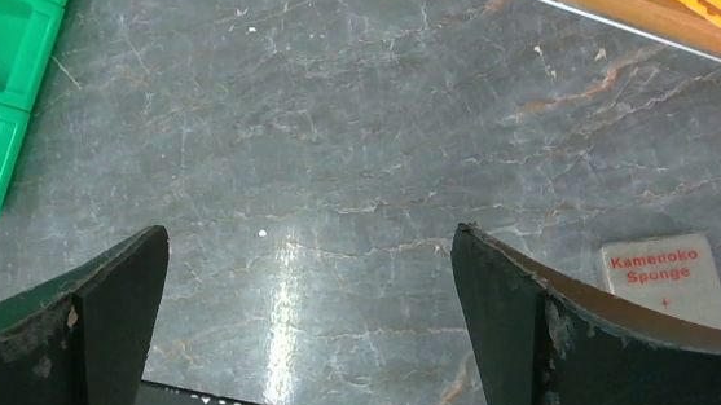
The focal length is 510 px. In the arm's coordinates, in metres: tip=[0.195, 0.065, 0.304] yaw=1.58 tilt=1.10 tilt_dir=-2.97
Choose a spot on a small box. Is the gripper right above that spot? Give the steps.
Small box: pixel (667, 274)
Spot straight below the gripper: (419, 258)
Offset right in the picture ≈ 0.172 m
Offset up in the picture ≈ -0.017 m
Picture right, in the arm's axes = (cos(yaw), sin(yaw)) = (cos(1.58), sin(1.58)) = (-0.009, 1.000)
Picture up, in the arm's axes = (-sin(yaw), cos(yaw)) = (-1.000, -0.009)
Move = offset right * picture right + offset up * picture up = 0.172 * (-0.009, 1.000) + (-0.017) * (-1.000, -0.009) = (0.015, 0.172) m
Goal = tip + move = (0.195, 0.065) + (0.015, 0.172) = (0.210, 0.237) m
Distance to move = sqrt(0.015^2 + 0.172^2) = 0.173 m
Lined up (within 0.02 m)? 0.173 >= 0.02, so no
